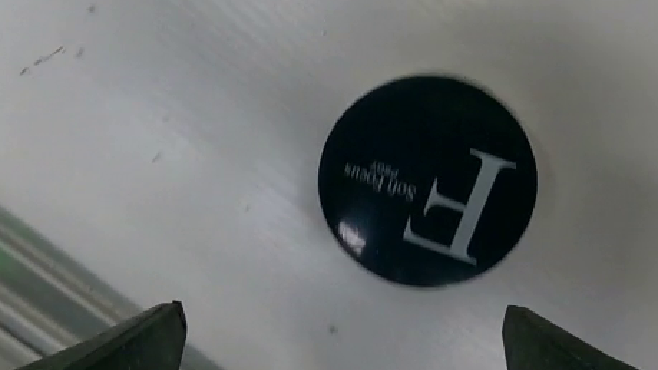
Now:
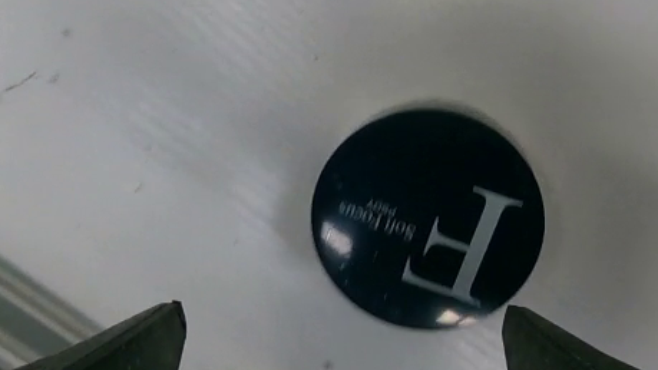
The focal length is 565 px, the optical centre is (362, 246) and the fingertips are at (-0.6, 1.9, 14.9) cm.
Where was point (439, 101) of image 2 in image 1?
[439, 71]
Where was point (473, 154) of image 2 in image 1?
[470, 118]
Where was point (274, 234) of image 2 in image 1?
[283, 199]
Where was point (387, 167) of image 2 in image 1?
[390, 130]
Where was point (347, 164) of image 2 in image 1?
[352, 128]
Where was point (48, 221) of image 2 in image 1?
[71, 192]
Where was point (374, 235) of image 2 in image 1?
[378, 197]
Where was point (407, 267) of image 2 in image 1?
[408, 226]
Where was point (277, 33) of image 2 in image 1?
[289, 9]
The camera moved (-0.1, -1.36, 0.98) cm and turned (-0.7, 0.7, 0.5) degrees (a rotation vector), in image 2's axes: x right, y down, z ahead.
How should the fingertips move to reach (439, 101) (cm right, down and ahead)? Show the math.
In image 1: (439, 71)
Lens distortion: small
Without the rotation = (439, 71) rotated by (0.7, -0.7, -0.5) degrees = (431, 63)
Disparity in y = 63 − 101 = -38 px
Pixels from centre = 63 − 246 = -183 px
Depth = (focal length × move down − pixels from centre × move ahead) / disparity = (565 × (-1.36) − (-183) × 0.98) / (-38) = (-768.4 − (-179.34)) / (-38) = -589.06 / (-38) = 15.5 cm
Right of the camera = (x − centre x) × depth / focal length = (439 − 362) × 15.5 / 565 = 2.1 cm
Down from the camera = (y − centre y) × depth / focal length = (101 − 246) × 15.5 / 565 = -4.0 cm
Offset = (right, down, depth) − fingertips = (2.1, -4.0, 15.5) − (-0.6, 1.9, 14.9) = (2.7, -5.9, 0.6) cm
Would closing now pinch that exact spot? no
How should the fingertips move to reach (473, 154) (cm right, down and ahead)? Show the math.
In image 1: (470, 118)
Lens distortion: small
Without the rotation = (470, 118) rotated by (0.7, -0.7, -0.5) degrees = (462, 110)
Disparity in y = 110 − 154 = -44 px
Pixels from centre = 110 − 246 = -136 px
Depth = (focal length × move down − pixels from centre × move ahead) / disparity = (565 × (-1.36) − (-136) × 0.98) / (-44) = (-768.4 − (-133.28)) / (-44) = -635.12 / (-44) = 14.4 cm
Right of the camera = (x − centre x) × depth / focal length = (473 − 362) × 14.4 / 565 = 2.8 cm
Down from the camera = (y − centre y) × depth / focal length = (154 − 246) × 14.4 / 565 = -2.3 cm
Offset = (right, down, depth) − fingertips = (2.8, -2.3, 14.4) − (-0.6, 1.9, 14.9) = (3.4, -4.2, -0.5) cm
Would closing now pinch that exact spot? no
